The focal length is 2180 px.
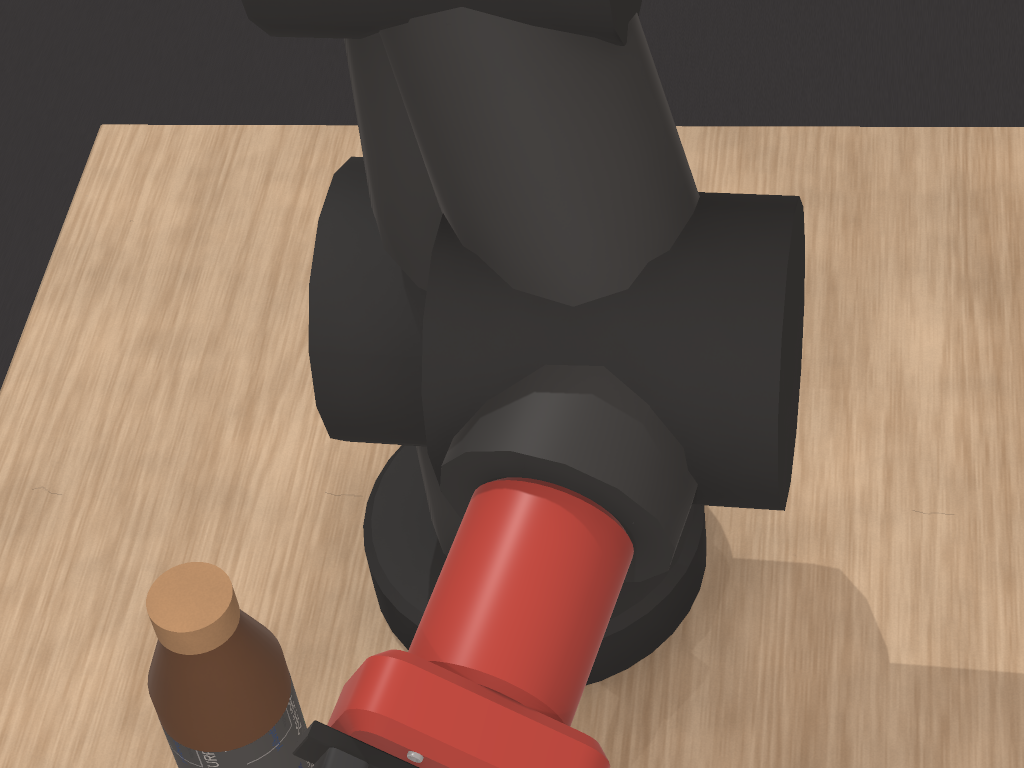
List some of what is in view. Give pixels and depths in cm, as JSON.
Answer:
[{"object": "bottle", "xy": [219, 676], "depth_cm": 75.1}]

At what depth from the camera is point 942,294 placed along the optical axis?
100.2 cm

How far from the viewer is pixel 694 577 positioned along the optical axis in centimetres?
88.5

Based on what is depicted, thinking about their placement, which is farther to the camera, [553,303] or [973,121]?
[973,121]

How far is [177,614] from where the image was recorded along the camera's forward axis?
0.739 meters

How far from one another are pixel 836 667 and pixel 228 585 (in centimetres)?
26.2

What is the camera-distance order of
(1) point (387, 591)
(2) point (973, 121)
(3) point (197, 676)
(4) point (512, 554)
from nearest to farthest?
1. (4) point (512, 554)
2. (3) point (197, 676)
3. (1) point (387, 591)
4. (2) point (973, 121)

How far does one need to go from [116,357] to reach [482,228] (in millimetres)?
374

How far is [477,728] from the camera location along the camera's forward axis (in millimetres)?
655

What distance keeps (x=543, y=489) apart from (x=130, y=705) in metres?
0.278

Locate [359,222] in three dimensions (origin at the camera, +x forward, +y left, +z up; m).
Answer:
(0.772, 0.054, 0.057)

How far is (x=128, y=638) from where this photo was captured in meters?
0.917

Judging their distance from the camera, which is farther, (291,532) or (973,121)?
(973,121)

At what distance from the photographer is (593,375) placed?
0.699 metres

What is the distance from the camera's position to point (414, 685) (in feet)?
2.146

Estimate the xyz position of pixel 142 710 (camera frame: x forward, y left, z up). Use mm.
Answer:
(891, 151, -134)

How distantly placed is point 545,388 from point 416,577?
201 mm

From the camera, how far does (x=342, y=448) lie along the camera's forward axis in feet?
3.205
